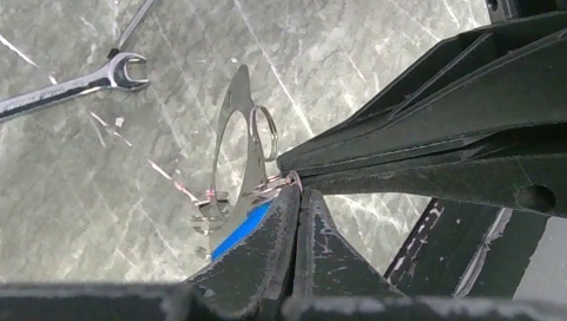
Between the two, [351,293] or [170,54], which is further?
[170,54]

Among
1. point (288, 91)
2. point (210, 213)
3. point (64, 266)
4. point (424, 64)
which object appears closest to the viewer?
point (424, 64)

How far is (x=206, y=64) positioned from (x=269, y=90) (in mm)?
59

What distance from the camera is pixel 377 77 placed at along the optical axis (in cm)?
49.1

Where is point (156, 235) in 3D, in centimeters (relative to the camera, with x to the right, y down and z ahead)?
(-9.8, 5.8, 40.7)

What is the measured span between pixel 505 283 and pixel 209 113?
0.319 meters

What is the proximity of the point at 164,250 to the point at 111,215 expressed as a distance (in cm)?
4.8

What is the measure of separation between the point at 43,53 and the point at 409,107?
36.0 cm

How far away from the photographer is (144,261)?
40.1 cm

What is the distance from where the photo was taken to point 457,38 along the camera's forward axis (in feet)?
0.561

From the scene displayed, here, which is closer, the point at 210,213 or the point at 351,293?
the point at 351,293

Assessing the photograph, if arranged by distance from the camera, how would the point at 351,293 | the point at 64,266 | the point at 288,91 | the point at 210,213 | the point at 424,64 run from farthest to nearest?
the point at 288,91
the point at 210,213
the point at 64,266
the point at 424,64
the point at 351,293

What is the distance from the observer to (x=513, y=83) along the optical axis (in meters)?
0.113

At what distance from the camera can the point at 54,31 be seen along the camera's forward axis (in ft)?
1.373

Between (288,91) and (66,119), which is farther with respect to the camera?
(288,91)

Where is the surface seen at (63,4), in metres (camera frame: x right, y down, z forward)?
(-0.179, -0.128, 0.425)

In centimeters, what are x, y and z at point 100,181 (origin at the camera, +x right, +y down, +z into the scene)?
(-13.9, 1.5, 40.4)

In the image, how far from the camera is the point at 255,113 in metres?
0.445

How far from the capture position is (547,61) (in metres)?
0.105

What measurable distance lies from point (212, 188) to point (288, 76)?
0.407 ft

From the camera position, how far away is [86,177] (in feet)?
1.319

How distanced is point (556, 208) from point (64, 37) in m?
0.401

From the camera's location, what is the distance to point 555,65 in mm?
104
